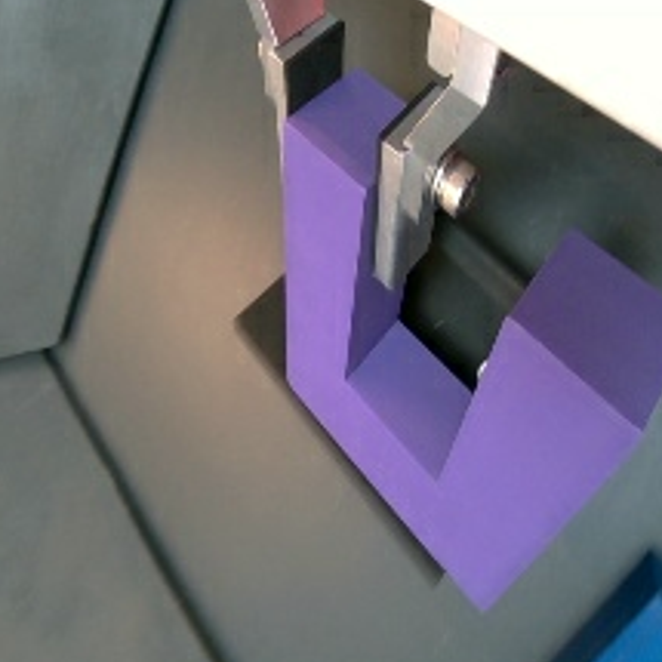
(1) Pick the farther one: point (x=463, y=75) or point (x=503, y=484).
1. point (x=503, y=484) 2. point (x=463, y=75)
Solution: 1.
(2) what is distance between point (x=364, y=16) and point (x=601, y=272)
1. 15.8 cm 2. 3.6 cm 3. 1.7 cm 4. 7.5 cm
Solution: 1.
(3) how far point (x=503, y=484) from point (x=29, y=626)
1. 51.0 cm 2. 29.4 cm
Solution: 2.
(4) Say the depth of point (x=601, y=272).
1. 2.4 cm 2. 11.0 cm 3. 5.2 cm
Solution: 2.
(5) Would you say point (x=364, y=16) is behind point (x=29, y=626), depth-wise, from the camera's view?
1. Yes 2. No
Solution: 2.
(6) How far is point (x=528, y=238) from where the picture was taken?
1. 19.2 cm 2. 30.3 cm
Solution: 1.
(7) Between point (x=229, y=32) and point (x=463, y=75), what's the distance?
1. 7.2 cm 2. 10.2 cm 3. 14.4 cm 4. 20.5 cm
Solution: 4.
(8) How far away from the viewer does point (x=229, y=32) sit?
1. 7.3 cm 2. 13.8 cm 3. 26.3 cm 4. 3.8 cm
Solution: 3.
